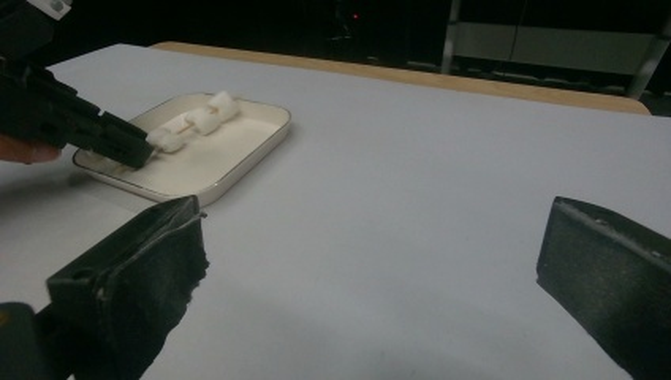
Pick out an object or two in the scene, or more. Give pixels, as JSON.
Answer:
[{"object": "tray", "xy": [252, 149]}]

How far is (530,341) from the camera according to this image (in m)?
0.172

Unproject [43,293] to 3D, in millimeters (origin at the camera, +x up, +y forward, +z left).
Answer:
(-62, 207, 176)

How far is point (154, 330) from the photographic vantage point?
0.067 meters

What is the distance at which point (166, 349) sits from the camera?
0.577ft

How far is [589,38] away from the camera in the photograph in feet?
4.518

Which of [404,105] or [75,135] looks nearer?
[75,135]

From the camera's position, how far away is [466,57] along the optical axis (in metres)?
1.653

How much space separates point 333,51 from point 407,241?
179.4 centimetres

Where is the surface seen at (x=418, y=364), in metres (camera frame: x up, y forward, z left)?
(-0.084, 0.166, -0.041)

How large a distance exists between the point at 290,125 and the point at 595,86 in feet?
5.610

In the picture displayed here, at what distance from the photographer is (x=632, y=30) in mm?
1303

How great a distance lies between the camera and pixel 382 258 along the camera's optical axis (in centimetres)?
21.6

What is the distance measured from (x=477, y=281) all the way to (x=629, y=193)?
153 mm

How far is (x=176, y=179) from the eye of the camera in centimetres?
28.5

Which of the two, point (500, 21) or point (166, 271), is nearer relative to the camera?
point (166, 271)

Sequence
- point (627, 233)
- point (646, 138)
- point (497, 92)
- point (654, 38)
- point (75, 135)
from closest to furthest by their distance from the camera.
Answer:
1. point (627, 233)
2. point (75, 135)
3. point (646, 138)
4. point (497, 92)
5. point (654, 38)

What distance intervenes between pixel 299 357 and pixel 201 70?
1.448ft
